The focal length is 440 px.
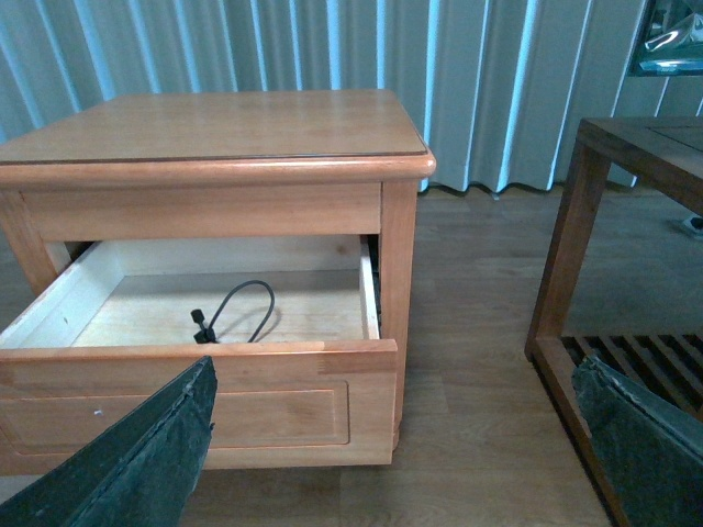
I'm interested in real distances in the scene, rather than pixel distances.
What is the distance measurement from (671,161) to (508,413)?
48.0 centimetres

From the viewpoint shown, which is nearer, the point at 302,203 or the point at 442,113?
the point at 302,203

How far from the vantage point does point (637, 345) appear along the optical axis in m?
0.823

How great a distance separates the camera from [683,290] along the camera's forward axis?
1.065 metres

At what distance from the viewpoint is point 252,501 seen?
640 mm

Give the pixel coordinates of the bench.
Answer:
(221,125)

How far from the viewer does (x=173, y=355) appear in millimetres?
328

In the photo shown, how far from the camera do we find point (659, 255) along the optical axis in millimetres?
1206

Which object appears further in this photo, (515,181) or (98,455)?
(515,181)

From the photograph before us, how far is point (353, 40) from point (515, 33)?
1.623ft

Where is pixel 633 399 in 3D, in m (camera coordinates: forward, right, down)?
(0.082, 0.053, 0.025)

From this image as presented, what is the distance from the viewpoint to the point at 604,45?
133.3 cm

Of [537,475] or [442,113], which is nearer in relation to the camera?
[537,475]

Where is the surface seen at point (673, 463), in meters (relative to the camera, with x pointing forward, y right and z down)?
(0.073, 0.054, 0.033)

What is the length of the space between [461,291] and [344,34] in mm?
886

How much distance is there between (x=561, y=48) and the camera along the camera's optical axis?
4.347 ft

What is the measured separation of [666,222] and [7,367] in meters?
1.655

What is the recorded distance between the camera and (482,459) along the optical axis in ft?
2.268
